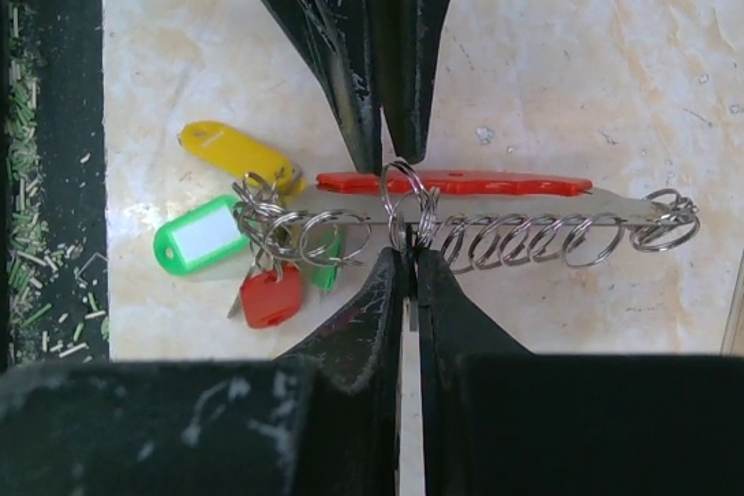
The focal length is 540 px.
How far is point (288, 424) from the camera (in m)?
0.031
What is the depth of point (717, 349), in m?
0.269
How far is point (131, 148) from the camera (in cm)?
21.9
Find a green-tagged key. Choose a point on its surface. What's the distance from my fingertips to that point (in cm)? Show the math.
Where the fingertips would meet: at (417, 260), depth ~ 14.9 cm
Green-tagged key: at (199, 238), depth ~ 20.9 cm
Forward = object depth - fingertip depth = 20.9 - 14.9 = 6.0 cm
Right of the fingertips ~ -8.7 cm
Down from the fingertips ~ 0.0 cm
Straight-line distance = sqrt(forward**2 + right**2 + down**2) = sqrt(6.0**2 + (-8.7)**2 + 0.0**2) = 10.6 cm
